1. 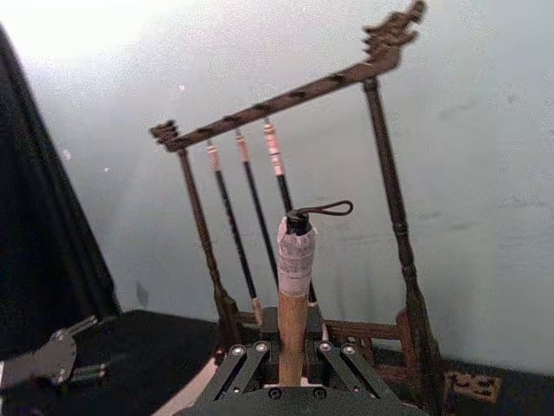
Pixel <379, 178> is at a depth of 0.41 m.
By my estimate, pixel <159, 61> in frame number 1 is 0.59 m from the camera.
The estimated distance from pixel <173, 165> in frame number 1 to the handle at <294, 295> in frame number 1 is 0.57 m.
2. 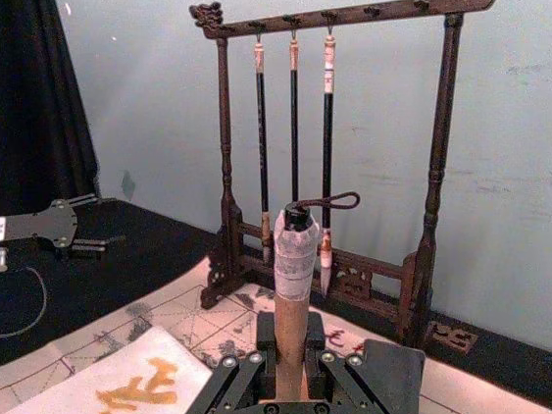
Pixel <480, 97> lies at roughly 0.39 m from the camera.
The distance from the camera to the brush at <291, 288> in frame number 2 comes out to 0.13 m.
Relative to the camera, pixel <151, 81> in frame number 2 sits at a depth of 0.75 m.
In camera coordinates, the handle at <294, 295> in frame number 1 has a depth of 0.13 m.
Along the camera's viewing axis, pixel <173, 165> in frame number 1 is 0.65 m out.
